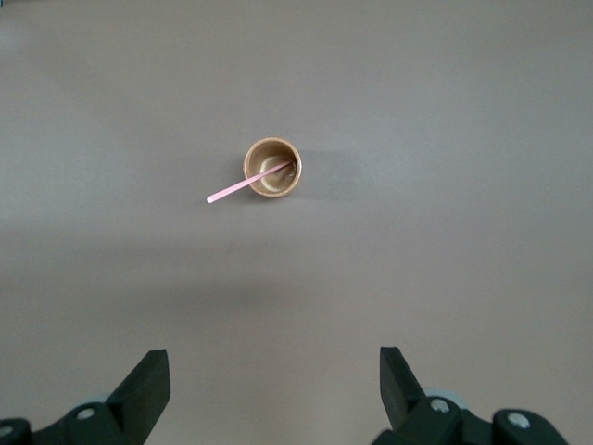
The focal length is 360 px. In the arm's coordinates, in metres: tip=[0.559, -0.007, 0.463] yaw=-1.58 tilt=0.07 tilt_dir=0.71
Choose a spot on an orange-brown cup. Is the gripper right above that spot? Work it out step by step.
Orange-brown cup: at (269, 152)
Going straight down, the gripper lands at: (301, 240)
Gap right in the image ≈ -0.047 m
Gap up in the image ≈ 0.144 m
Image right, in the arm's axes = (cos(yaw), sin(yaw)) = (cos(-1.58), sin(-1.58)) = (-0.009, -1.000)
Image up, in the arm's axes = (-sin(yaw), cos(yaw)) = (1.000, -0.009)
Move = gap right · image right + gap up · image up = -0.047 · (-0.009, -1.000) + 0.144 · (1.000, -0.009) = (0.144, 0.046) m
Goal = tip + move = (0.559, -0.007) + (0.144, 0.046) = (0.703, 0.039) m
Distance to move = √(0.144² + 0.046²) = 0.151 m
Lined up (within 0.02 m)? 0.151 ≥ 0.02, so no
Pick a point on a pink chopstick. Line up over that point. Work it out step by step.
Pink chopstick: at (242, 184)
Going straight down, the gripper lands at: (301, 240)
Gap right in the image ≈ -0.074 m
Gap up in the image ≈ 0.090 m
Image right, in the arm's axes = (cos(yaw), sin(yaw)) = (cos(-1.58), sin(-1.58)) = (-0.009, -1.000)
Image up, in the arm's axes = (-sin(yaw), cos(yaw)) = (1.000, -0.009)
Move = gap right · image right + gap up · image up = -0.074 · (-0.009, -1.000) + 0.090 · (1.000, -0.009) = (0.091, 0.073) m
Goal = tip + move = (0.559, -0.007) + (0.091, 0.073) = (0.650, 0.066) m
Distance to move = √(0.091² + 0.073²) = 0.117 m
Lined up to begin with (within 0.02 m)? 0.117 ≥ 0.02, so no
